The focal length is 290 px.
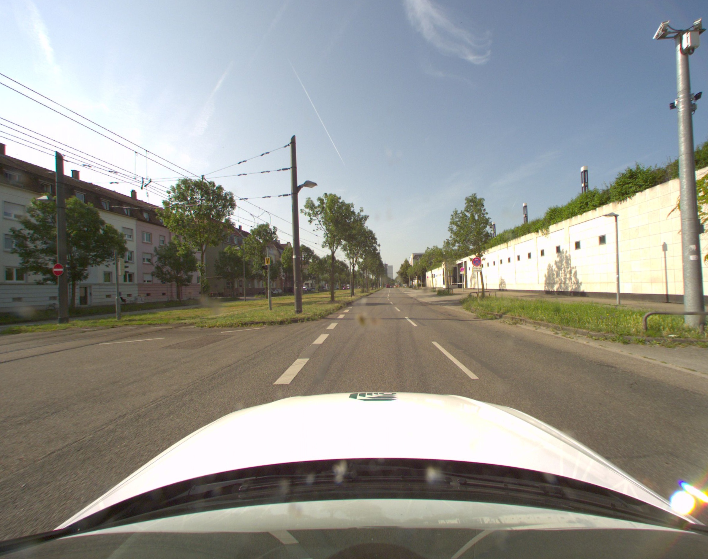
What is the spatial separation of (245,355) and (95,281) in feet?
138

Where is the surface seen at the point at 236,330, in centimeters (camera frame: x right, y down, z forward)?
(-421, 182, 1060)

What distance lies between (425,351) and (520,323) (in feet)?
20.0

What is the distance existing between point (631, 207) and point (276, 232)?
114 ft

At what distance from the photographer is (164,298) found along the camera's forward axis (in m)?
48.1

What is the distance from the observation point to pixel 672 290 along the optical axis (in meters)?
13.0

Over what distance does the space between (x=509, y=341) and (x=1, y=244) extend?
43439mm

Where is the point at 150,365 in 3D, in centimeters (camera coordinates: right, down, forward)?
(-412, 174, 608)

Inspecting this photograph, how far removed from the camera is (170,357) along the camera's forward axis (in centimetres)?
670

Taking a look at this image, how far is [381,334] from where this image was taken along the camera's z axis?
9.09m

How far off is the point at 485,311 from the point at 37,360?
15.1 meters

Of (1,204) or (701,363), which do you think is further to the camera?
(1,204)

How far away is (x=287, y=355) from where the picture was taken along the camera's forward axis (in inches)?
267

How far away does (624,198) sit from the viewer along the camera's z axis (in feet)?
51.0

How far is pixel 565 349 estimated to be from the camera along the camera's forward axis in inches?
251

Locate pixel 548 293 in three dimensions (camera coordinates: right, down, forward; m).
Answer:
(16.82, 1.19, 23.85)

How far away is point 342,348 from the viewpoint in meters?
7.24

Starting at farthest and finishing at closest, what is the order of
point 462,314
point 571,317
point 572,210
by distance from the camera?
1. point 572,210
2. point 462,314
3. point 571,317

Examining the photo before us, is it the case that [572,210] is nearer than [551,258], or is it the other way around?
[572,210]

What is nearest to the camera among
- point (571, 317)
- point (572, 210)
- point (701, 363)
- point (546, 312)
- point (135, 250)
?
point (701, 363)

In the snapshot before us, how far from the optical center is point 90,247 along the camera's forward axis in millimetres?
24650

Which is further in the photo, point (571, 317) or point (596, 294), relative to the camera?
point (596, 294)

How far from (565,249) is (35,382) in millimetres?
27460
